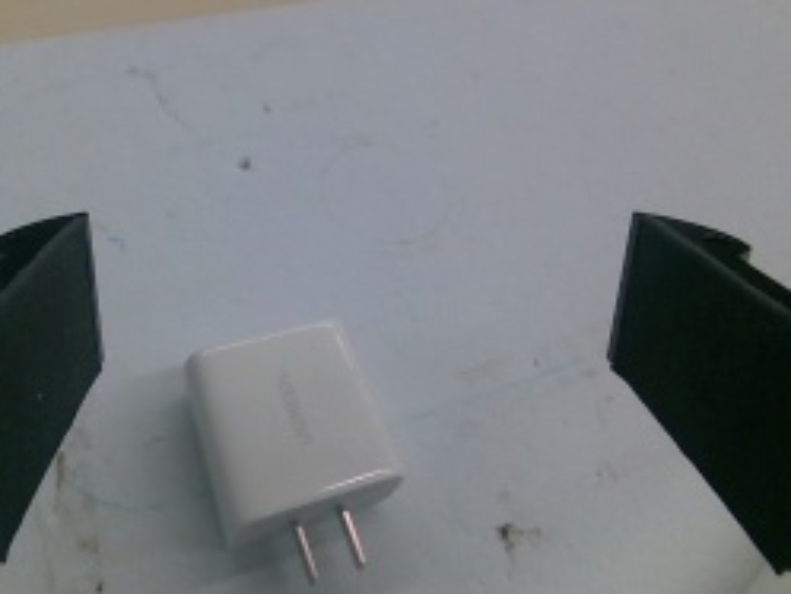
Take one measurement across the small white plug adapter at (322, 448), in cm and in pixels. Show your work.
True span ~ 4.7 cm
Opposite edges: (210, 477), (389, 432)
Apparent span = sqrt((389 - 210)**2 + (477 - 432)**2) = 185 px
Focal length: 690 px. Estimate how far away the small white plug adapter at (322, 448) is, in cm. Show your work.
Depth = focal length * true span / apparent span = 690 * 4.7 / 185 = 17.5 cm
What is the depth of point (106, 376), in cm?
20.8
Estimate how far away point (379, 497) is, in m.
0.182
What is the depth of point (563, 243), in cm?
25.8
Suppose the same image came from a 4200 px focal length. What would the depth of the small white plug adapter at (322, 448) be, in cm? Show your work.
Depth = focal length * true span / apparent span = 4200 * 4.7 / 185 = 106.7 cm
